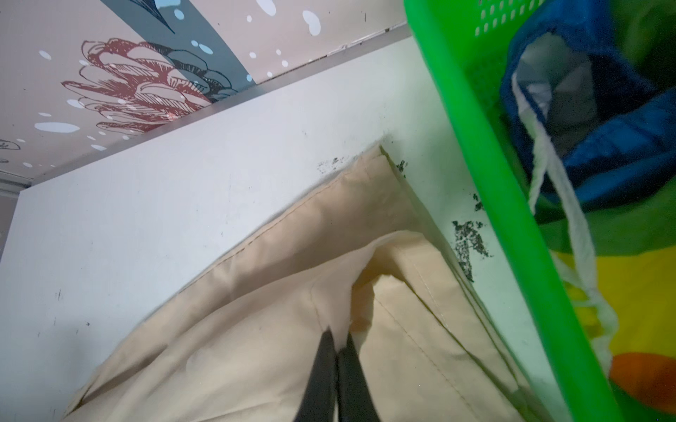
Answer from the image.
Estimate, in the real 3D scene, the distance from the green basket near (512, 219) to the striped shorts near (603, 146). About 6.3 cm
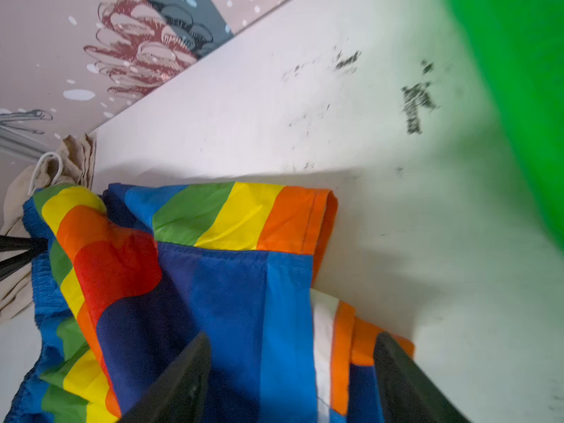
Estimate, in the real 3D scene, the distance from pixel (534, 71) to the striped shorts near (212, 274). About 27.5 cm
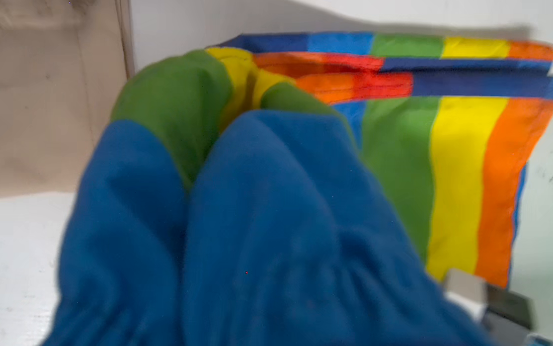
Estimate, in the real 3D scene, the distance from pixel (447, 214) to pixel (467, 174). About 3.8 cm
